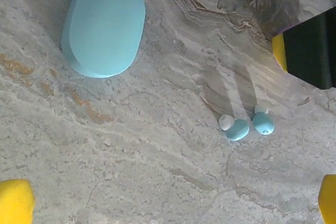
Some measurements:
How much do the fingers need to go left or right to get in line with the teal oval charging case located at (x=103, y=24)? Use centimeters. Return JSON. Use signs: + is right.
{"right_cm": -3.8}
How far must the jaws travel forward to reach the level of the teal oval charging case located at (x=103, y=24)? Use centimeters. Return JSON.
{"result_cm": 8.2}
